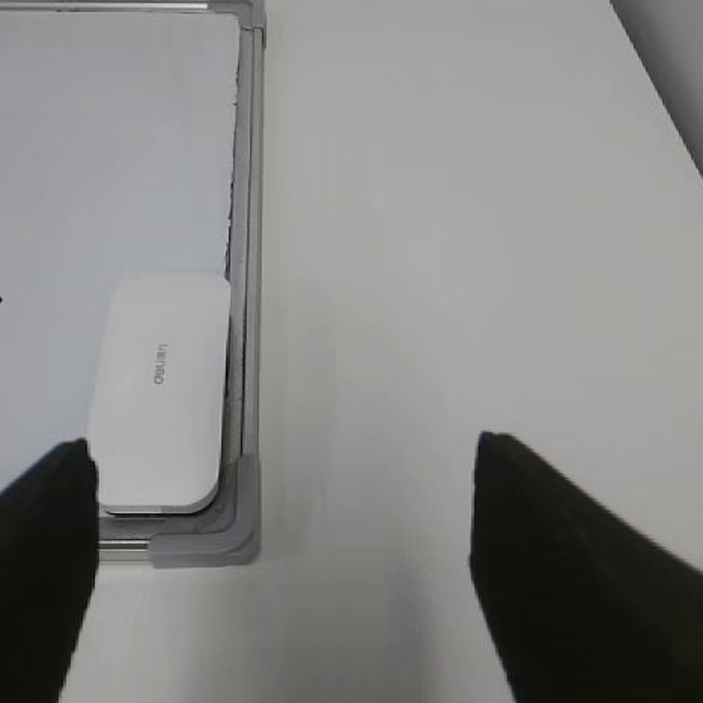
[request] how far to the eraser at (164, 395) from the fingertips
[reply] 9.0 in.
